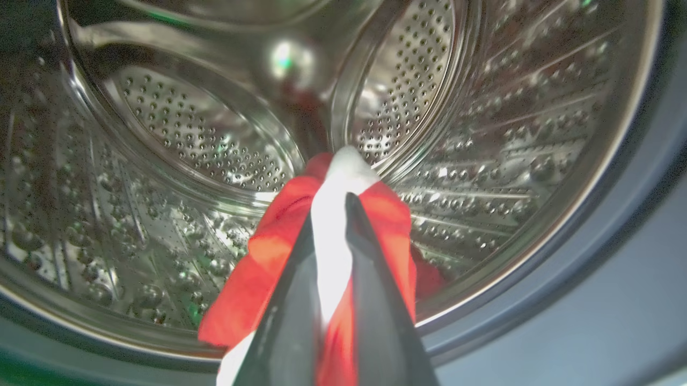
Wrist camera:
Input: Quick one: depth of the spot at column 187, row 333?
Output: around 7.6 inches
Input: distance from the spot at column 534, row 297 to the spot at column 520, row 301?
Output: around 0.5 inches
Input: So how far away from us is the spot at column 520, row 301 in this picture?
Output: around 7.9 inches
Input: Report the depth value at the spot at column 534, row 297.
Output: around 7.6 inches
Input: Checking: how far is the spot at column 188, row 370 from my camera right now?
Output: around 7.0 inches
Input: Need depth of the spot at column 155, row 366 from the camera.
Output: around 6.4 inches
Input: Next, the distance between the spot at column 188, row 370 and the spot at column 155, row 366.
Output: around 0.9 inches
